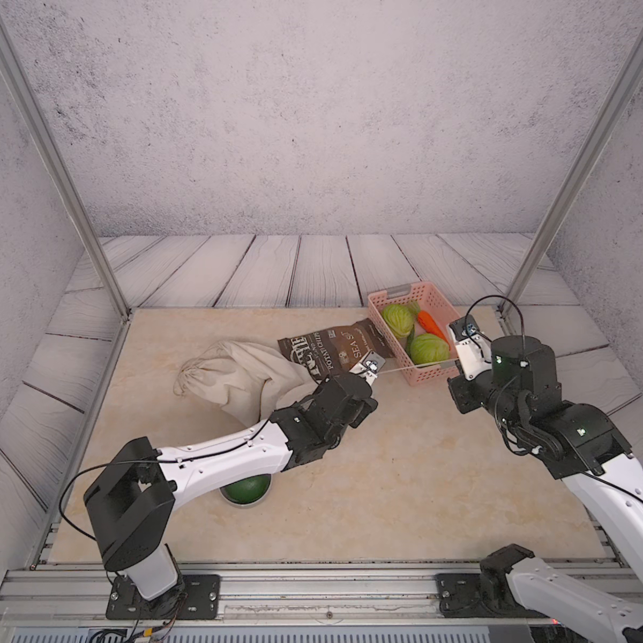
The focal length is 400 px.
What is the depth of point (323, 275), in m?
1.179
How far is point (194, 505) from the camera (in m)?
0.863
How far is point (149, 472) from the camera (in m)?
0.490
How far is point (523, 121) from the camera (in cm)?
86.7
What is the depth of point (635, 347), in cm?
80.7
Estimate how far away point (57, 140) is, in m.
0.890
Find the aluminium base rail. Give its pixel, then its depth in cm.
(342, 593), 75.8 cm
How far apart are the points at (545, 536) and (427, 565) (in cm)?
24.5
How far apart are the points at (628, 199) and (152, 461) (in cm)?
100.5
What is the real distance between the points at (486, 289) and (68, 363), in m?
1.174
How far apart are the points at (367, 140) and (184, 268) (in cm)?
60.0
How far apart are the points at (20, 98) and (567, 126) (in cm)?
113.7
